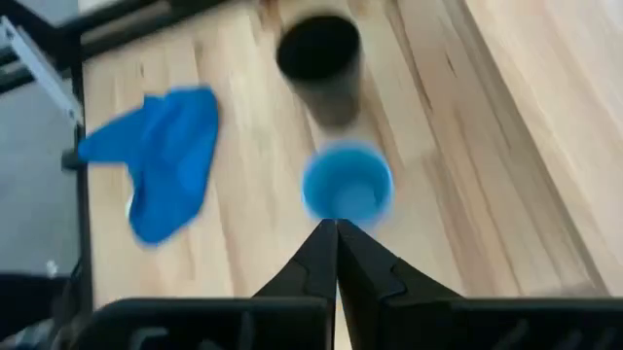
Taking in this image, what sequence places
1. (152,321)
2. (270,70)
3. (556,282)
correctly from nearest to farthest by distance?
(152,321) → (556,282) → (270,70)

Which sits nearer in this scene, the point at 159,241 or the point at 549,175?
the point at 549,175

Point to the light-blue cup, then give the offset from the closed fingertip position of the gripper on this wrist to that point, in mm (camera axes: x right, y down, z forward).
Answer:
(347, 185), offset (31, -10, 250)

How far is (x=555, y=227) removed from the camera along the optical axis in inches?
12.72

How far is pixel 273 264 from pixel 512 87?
0.35m

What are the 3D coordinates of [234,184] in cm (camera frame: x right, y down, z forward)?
(-9.8, 0.9, 41.2)

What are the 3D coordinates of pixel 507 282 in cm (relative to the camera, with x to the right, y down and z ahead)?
(20.2, 10.7, 32.1)

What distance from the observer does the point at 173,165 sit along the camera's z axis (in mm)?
429

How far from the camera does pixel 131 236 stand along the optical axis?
428mm

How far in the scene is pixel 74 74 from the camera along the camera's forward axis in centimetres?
49.9

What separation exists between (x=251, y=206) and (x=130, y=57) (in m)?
0.33

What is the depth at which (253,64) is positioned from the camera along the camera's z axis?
0.45 m

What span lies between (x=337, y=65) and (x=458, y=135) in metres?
0.16

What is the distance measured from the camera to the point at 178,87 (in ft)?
1.54

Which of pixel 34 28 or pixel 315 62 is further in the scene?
pixel 34 28

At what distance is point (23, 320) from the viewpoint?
39.9cm

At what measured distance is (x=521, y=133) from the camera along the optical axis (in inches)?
13.76

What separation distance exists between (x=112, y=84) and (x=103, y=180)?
0.16m
